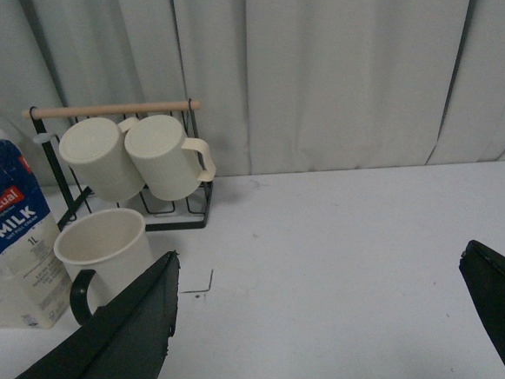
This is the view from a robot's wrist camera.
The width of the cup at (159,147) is 9 centimetres.
